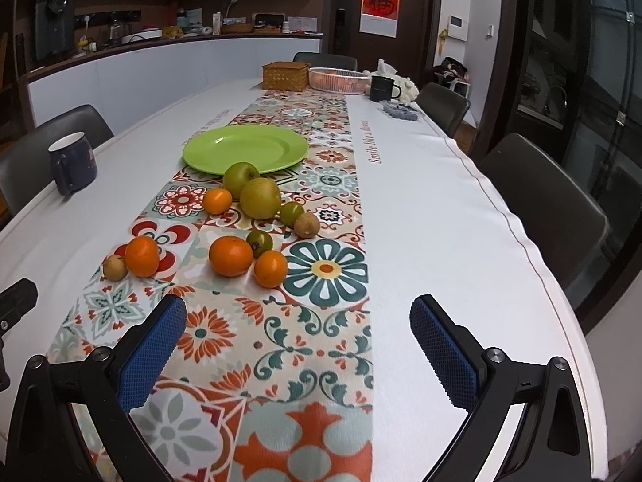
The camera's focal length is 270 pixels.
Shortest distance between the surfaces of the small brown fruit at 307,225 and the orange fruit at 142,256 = 148 millimetres
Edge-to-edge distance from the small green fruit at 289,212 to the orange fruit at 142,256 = 143 millimetres
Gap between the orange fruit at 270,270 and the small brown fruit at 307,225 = 53 millimetres
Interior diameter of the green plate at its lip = 196 millimetres
